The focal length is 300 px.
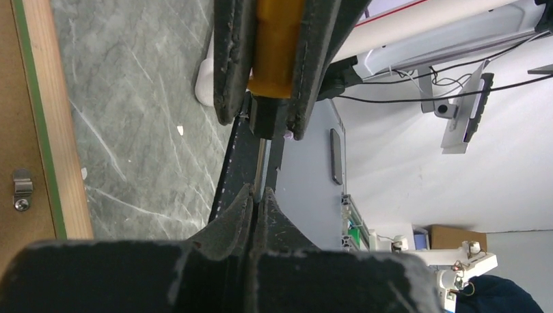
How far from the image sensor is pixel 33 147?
16.2 centimetres

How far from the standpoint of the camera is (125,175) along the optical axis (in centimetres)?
22.4

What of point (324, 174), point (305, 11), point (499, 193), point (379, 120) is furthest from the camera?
point (499, 193)

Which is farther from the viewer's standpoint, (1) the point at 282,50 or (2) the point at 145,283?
(1) the point at 282,50

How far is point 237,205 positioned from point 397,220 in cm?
182.9

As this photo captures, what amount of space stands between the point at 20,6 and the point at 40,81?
4.5 cm

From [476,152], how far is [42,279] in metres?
1.482

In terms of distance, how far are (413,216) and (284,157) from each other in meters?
1.454

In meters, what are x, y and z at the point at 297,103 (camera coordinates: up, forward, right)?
(0.014, 0.078, 0.005)

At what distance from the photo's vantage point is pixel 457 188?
4.741 ft

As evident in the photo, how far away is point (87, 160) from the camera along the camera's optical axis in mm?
200

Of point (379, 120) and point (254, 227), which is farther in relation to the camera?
point (379, 120)

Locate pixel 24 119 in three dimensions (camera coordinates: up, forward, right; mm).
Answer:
(21, 160, -140)

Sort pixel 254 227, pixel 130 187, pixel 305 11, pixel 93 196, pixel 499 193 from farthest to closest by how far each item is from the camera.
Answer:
pixel 499 193 > pixel 130 187 > pixel 93 196 > pixel 254 227 > pixel 305 11

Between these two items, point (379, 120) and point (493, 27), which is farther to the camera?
point (379, 120)

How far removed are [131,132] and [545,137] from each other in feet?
4.695

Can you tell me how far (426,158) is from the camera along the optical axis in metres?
1.321

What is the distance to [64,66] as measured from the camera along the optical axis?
19.5 centimetres

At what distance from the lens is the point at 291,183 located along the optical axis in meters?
0.515

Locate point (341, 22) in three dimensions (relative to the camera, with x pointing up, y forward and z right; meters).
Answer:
(0.047, 0.103, 0.023)

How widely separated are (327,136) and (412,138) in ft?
2.027

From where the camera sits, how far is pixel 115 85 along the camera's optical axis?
23.0 cm

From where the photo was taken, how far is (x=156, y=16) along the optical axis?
0.284m
